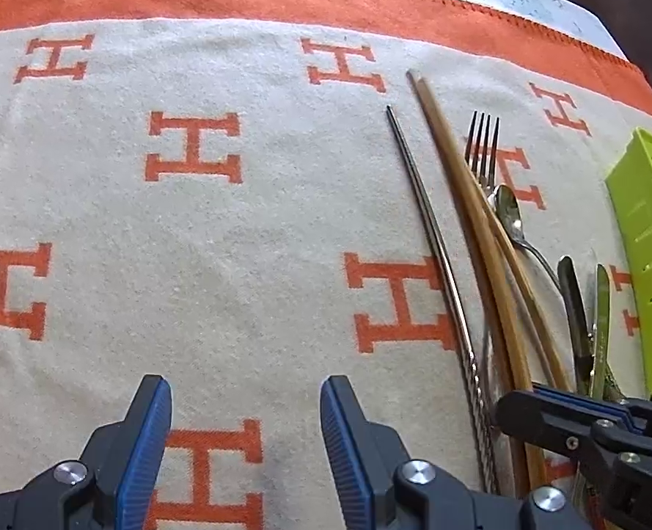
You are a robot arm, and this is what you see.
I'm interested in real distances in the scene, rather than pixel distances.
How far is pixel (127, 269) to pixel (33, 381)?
6.2 centimetres
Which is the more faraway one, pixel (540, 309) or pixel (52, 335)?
Pixel (540, 309)
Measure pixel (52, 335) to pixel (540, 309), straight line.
22.1 centimetres
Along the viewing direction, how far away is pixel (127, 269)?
17.4 centimetres
